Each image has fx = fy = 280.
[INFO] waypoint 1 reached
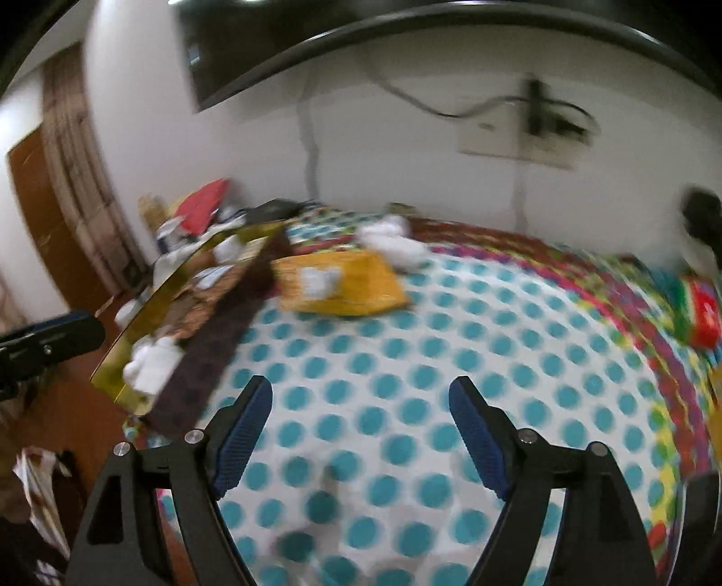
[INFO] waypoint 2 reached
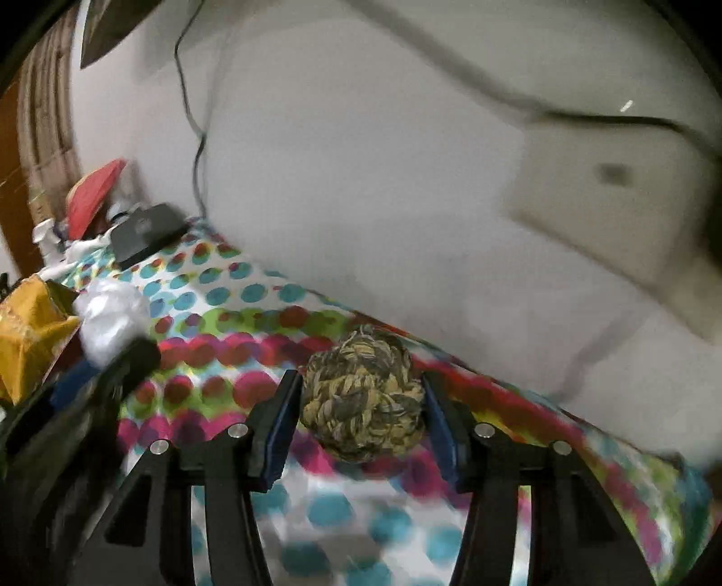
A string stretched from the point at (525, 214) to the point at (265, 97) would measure 20.0 centimeters.
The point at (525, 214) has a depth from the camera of 12.8 centimeters.
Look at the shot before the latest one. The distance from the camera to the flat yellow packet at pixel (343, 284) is 26.8 centimeters.
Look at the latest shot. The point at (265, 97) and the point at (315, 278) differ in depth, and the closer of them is the point at (265, 97).
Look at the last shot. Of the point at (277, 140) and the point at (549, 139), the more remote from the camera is the point at (277, 140).
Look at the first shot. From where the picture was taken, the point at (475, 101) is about 27.4 centimeters away.
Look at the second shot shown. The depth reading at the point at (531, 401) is 16.8 centimeters.
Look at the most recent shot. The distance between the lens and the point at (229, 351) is 18.6 centimeters.
